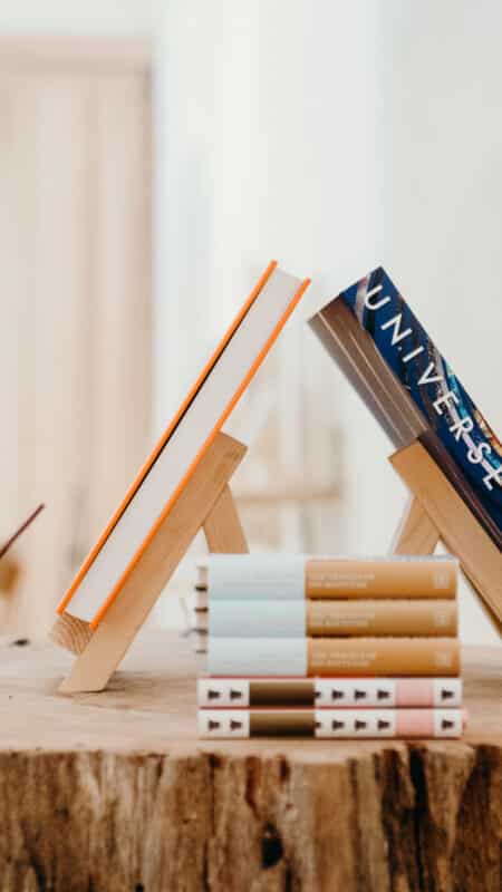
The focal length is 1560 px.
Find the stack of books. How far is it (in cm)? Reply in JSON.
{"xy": [328, 646], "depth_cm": 106.5}
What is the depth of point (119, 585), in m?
1.214
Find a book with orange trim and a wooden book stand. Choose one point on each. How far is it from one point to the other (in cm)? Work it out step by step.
Book with orange trim: at (182, 445), depth ≈ 122.9 cm
Wooden book stand: at (156, 566), depth ≈ 122.3 cm
Offset in the image plane ≈ 9.7 cm
Depth offset = 122.9 - 122.3 = 0.6 cm
Total distance = sqrt(offset in the image plane^2 + depth offset^2) = sqrt(9.7^2 + 0.6^2) = 9.7 cm
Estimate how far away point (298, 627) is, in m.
1.068
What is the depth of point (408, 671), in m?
1.063
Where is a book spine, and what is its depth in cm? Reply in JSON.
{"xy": [330, 723], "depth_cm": 105.8}
